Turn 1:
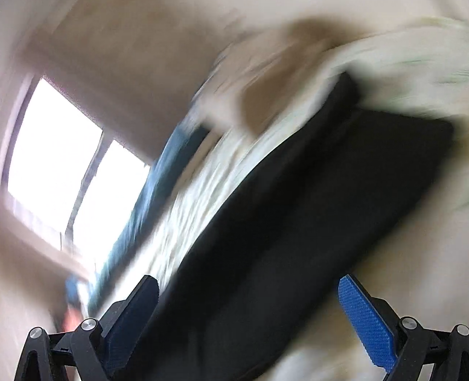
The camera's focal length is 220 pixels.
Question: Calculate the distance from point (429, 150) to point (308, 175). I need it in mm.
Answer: 118

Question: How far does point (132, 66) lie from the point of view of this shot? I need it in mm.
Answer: 1397

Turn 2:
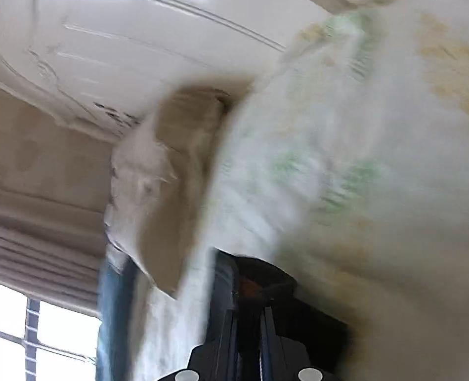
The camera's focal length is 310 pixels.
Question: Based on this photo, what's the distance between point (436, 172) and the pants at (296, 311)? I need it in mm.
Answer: 99

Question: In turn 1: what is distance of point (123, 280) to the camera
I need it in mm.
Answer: 884

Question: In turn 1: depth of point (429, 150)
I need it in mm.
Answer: 122

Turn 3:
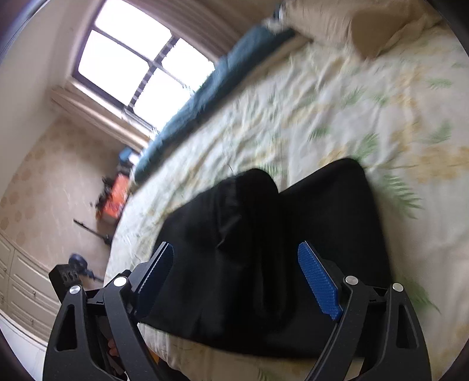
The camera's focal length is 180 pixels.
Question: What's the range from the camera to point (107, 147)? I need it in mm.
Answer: 2114

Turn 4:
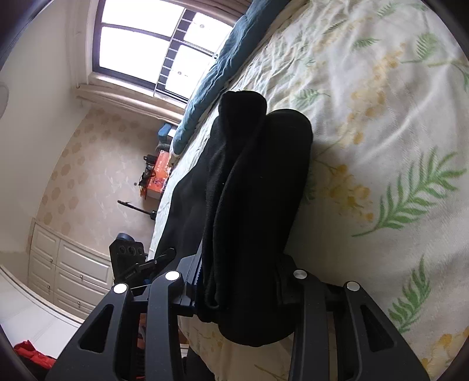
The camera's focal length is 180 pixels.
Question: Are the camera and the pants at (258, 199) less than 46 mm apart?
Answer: no

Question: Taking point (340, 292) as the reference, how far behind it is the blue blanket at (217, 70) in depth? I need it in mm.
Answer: 592

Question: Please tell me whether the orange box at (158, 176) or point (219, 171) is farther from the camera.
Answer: orange box at (158, 176)

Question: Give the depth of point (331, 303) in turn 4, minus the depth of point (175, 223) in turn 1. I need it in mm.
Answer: -596

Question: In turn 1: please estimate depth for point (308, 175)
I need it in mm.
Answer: 209

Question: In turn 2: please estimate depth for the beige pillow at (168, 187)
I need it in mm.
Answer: 524

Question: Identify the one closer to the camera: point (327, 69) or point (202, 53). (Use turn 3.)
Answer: point (327, 69)

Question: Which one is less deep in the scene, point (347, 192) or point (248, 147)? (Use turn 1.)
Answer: point (347, 192)

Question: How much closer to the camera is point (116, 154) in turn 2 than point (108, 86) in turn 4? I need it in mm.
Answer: 633

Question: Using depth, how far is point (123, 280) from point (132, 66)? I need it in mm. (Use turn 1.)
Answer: 1495

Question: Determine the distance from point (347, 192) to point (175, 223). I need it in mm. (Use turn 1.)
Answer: 571

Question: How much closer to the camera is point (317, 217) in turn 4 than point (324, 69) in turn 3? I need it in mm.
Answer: 188

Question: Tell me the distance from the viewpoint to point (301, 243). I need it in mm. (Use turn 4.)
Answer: 114

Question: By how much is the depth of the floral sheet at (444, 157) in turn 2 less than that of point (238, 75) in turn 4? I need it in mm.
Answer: 470

